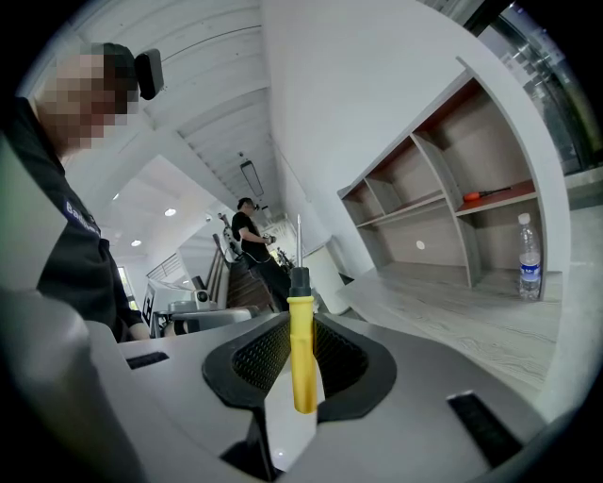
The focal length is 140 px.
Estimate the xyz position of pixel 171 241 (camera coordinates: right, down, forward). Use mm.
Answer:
(-4838, 22, 4155)

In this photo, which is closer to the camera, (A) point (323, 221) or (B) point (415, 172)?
(B) point (415, 172)

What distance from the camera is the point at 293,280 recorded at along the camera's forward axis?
0.111 meters

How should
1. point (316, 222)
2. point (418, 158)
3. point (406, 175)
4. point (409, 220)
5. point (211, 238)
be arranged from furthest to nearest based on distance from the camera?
point (211, 238) → point (316, 222) → point (409, 220) → point (406, 175) → point (418, 158)

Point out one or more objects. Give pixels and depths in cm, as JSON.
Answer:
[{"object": "screwdriver", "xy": [301, 363], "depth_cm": 9.3}]

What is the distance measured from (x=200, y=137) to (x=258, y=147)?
88.9cm

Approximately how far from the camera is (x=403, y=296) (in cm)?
49.8

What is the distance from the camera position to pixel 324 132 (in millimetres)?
836

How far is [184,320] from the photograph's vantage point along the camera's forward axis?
10.9cm

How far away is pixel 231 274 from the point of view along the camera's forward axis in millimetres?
3701

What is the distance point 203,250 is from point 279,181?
8.295ft

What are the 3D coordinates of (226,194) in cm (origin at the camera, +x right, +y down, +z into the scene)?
(-143.0, -88.8, 244.8)

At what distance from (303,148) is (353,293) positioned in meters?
1.322

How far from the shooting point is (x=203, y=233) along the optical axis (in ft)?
11.844

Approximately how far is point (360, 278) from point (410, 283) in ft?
1.258

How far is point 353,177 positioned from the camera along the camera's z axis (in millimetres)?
853

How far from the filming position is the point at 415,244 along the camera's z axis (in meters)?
0.624

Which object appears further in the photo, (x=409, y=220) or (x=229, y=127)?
(x=229, y=127)
